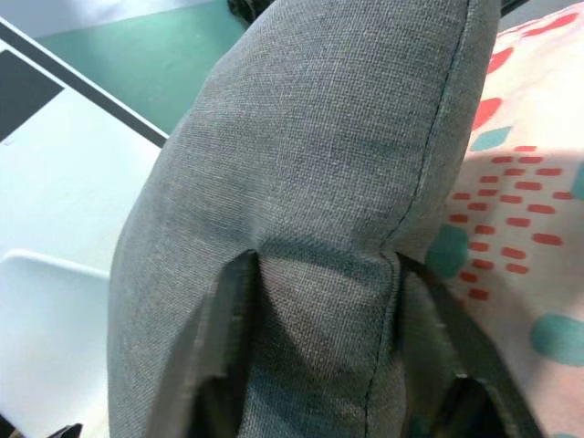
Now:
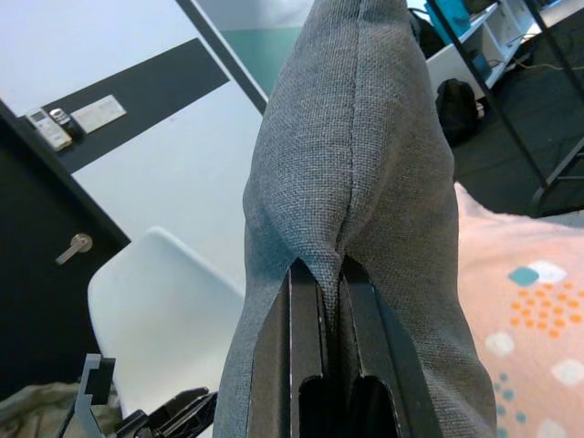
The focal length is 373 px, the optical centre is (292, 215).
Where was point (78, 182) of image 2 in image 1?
out of view
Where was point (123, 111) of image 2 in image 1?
out of view
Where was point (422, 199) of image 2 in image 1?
moved
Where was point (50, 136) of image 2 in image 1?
out of view
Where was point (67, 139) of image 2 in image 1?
out of view
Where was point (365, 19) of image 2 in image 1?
out of view
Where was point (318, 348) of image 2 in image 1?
on the gripper
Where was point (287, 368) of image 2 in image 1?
on the gripper
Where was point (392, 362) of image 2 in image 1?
on the gripper
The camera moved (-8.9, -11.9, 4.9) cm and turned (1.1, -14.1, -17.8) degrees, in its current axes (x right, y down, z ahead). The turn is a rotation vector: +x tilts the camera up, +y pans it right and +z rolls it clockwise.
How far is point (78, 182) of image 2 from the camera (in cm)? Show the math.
Match in image 1: out of view, so can't triangulate
Depth by eye ≈ 128.7 cm
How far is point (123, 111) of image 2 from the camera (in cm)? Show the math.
Match in image 1: out of view, so can't triangulate
Depth by eye ≈ 143.4 cm
